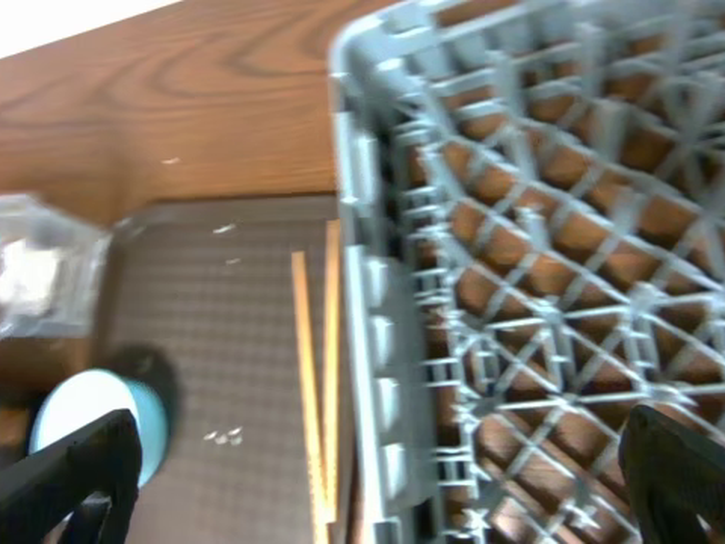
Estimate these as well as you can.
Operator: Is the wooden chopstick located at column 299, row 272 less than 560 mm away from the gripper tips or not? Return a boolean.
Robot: true
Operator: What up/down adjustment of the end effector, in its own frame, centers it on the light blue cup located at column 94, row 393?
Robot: 212 mm down
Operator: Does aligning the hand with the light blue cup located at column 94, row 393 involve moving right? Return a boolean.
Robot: false
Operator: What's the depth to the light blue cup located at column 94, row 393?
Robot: 437 mm
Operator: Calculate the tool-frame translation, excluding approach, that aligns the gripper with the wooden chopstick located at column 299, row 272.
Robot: 75 mm to the left, 108 mm down
